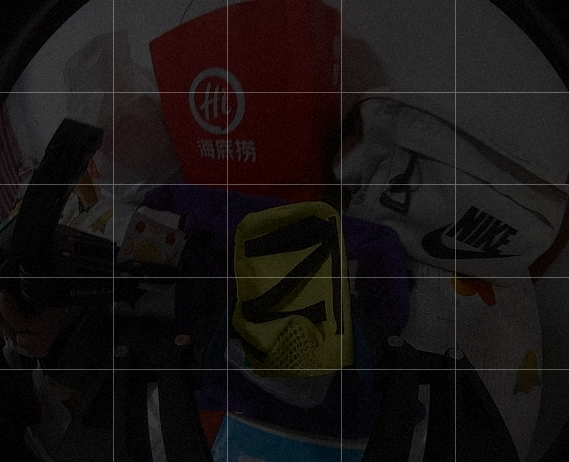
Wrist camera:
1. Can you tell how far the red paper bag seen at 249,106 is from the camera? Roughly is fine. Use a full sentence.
The red paper bag seen at 249,106 lies at roughly 196mm from the camera.
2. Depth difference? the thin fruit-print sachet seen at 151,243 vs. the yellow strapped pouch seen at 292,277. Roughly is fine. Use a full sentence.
The depth offset of the thin fruit-print sachet seen at 151,243 relative to the yellow strapped pouch seen at 292,277 is 51mm.
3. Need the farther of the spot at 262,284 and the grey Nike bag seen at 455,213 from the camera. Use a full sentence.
Of the spot at 262,284 and the grey Nike bag seen at 455,213, the one with the larger depth is the grey Nike bag seen at 455,213.
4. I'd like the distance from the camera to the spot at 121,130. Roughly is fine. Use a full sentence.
The spot at 121,130 is at a depth of 230mm.
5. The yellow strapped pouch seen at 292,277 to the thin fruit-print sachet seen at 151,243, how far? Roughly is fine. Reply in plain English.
Straight-line distance, the yellow strapped pouch seen at 292,277 to the thin fruit-print sachet seen at 151,243: 133mm.
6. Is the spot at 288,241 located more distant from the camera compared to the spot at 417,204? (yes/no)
no
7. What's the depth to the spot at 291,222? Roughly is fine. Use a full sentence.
Seen from the camera, the spot at 291,222 lies at a depth of 131mm.
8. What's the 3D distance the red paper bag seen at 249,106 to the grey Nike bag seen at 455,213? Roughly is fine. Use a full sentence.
As the crow flies, the red paper bag seen at 249,106 to the grey Nike bag seen at 455,213 is 237mm.
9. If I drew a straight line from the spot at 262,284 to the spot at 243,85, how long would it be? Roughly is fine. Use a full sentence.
Taking depth into account, the spot at 262,284 and the spot at 243,85 are 196mm apart.
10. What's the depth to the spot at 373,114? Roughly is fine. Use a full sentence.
The distance between the camera and the spot at 373,114 comes out to 181mm.
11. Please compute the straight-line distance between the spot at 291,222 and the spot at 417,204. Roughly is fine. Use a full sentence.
The Euclidean distance from the spot at 291,222 to the spot at 417,204 measures 142mm.
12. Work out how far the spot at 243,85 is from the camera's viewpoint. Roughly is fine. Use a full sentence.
The camera sees the spot at 243,85 at a depth of 180mm.
